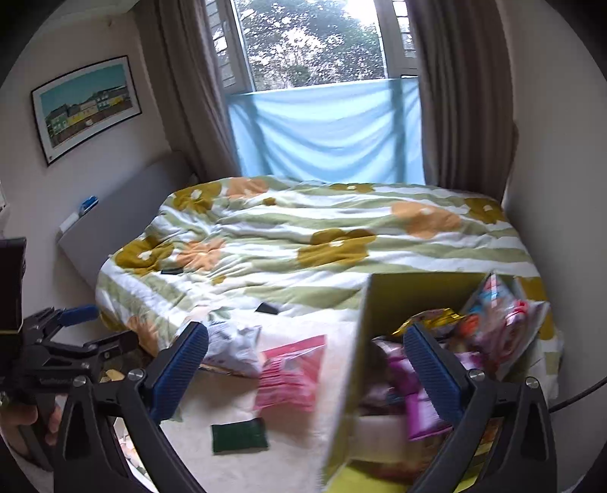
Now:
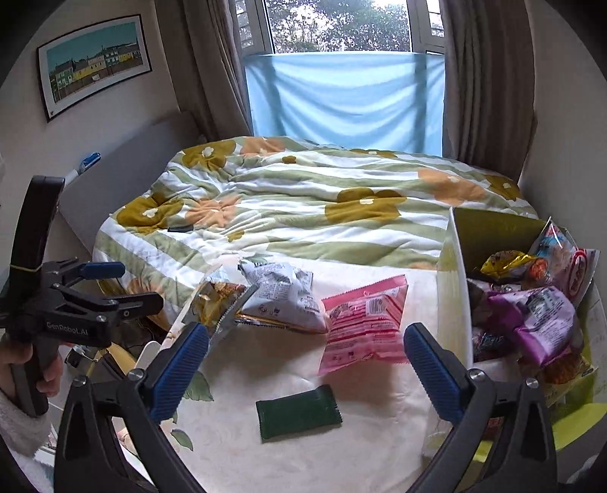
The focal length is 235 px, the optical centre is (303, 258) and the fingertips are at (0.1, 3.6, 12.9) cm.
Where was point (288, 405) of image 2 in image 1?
[232, 430]
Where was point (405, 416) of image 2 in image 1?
[319, 449]
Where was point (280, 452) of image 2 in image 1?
[225, 463]
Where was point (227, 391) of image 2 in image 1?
[192, 416]
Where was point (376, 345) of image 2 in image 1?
[288, 394]
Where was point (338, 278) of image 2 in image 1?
[283, 331]
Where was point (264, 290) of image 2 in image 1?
[212, 345]
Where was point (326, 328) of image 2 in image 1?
[259, 375]
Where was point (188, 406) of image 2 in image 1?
[166, 425]
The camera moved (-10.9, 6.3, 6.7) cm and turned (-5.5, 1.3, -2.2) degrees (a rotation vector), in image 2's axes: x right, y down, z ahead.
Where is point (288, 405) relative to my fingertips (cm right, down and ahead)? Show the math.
Same point in image 1: (232, 430)
Lens distortion: too large to triangulate
Depth by eye: about 23.0 cm
Right of the camera: about -1.7 cm
Down from the camera: about 16.9 cm
Offset = (right, down, depth) - fingertips = (-1.7, 16.9, 23.0) - (0.1, 3.6, 12.9) = (-1.8, 13.3, 10.1) cm
Is that point where the fingertips would close? no
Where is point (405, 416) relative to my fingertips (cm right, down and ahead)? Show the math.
Same point in image 1: (319, 449)
Lens distortion: too large to triangulate
Depth by eye: about 20.6 cm
Right of the camera: about 11.8 cm
Down from the camera: about 18.3 cm
Offset = (right, down, depth) - fingertips = (11.8, 18.3, 20.6) - (0.1, 3.6, 12.9) = (11.7, 14.7, 7.7) cm
Is that point where the fingertips would close? no
